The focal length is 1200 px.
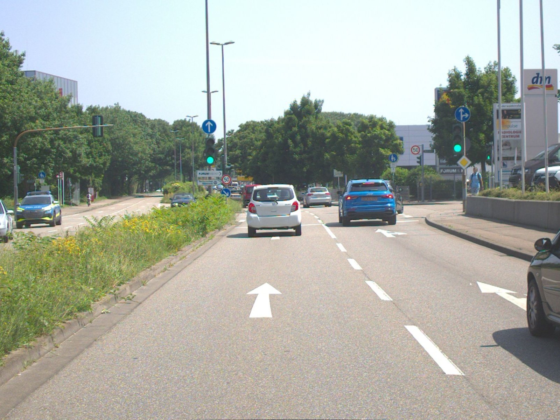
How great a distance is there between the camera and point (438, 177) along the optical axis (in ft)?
261

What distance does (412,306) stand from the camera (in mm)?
15007

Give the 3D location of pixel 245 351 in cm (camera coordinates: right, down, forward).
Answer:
(-32, 129, 1098)

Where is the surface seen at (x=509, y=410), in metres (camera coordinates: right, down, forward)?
(1.57, 1.37, 8.24)

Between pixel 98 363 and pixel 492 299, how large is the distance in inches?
284

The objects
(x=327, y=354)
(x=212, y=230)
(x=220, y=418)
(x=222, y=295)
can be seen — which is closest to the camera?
(x=220, y=418)

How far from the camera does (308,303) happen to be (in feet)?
50.7

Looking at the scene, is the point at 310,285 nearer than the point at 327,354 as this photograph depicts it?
No

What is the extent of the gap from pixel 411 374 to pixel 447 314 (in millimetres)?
4516

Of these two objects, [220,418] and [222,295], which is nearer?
[220,418]

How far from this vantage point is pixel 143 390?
8.97 meters

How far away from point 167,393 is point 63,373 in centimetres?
140

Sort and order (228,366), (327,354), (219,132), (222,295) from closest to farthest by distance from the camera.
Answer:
1. (228,366)
2. (327,354)
3. (222,295)
4. (219,132)

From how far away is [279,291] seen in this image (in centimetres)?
1716

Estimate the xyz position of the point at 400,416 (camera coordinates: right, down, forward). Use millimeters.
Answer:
(804, 1374, 8030)

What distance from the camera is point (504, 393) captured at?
347 inches

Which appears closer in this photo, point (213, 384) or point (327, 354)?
point (213, 384)

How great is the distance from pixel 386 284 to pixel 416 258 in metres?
6.14

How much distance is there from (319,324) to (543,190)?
25.1 m

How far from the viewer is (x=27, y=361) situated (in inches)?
386

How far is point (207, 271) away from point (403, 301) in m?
6.39

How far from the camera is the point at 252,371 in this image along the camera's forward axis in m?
9.91

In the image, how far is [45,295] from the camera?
11256 millimetres
